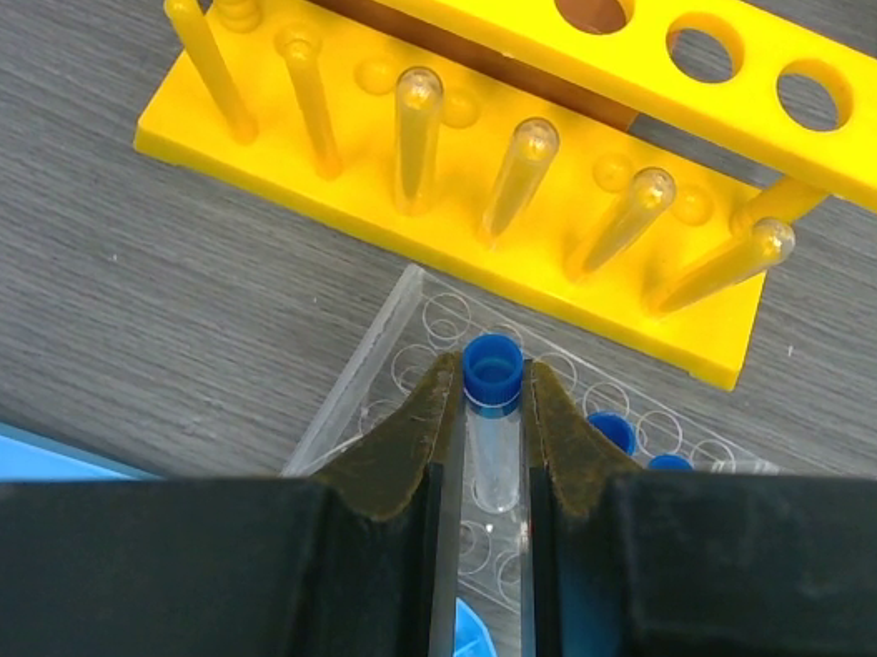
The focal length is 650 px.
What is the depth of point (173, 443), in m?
0.212
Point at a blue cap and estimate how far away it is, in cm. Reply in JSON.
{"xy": [490, 355], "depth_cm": 14.4}
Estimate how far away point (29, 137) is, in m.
0.231
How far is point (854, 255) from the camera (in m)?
0.265
